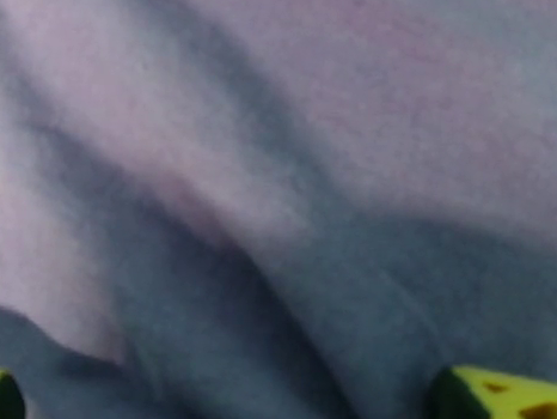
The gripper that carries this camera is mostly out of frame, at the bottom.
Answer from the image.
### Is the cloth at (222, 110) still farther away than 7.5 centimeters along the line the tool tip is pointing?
no

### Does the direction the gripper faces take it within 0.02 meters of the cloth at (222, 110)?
no

